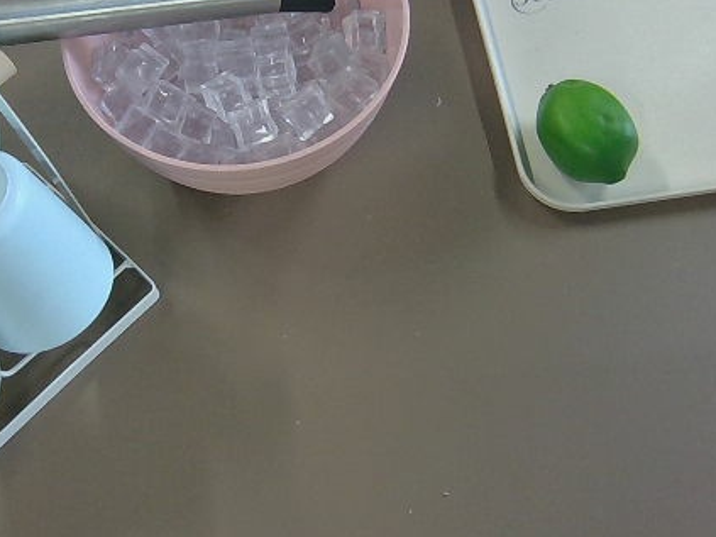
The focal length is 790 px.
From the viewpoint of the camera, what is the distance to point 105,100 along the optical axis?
43.9 centimetres

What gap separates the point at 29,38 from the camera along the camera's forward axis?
0.410 m

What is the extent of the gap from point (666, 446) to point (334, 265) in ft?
0.699

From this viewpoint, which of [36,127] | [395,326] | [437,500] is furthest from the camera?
[36,127]

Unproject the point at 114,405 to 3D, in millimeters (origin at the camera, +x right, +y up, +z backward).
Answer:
(-141, -80, -449)

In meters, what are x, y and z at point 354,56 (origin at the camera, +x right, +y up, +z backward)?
(-0.002, 0.123, -0.456)

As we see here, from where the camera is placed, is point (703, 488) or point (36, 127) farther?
point (36, 127)

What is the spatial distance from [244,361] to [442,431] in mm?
120

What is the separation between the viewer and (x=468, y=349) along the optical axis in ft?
1.539

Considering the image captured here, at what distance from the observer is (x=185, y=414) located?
0.448 m

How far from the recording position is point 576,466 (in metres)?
0.447

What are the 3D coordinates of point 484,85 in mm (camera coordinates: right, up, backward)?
(85, 123, -536)

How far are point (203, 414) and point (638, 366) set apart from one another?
0.828 ft

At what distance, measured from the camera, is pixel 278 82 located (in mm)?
455

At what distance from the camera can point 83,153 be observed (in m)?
0.508

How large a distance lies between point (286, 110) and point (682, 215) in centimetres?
25.7

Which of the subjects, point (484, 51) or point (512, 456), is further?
point (484, 51)

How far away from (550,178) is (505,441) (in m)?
0.168

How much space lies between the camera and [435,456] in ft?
1.464

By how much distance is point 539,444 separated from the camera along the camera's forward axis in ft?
1.480

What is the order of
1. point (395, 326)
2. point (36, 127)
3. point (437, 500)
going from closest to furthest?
point (437, 500), point (395, 326), point (36, 127)

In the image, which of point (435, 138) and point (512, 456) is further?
point (435, 138)

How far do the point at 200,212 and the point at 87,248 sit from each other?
0.133 meters
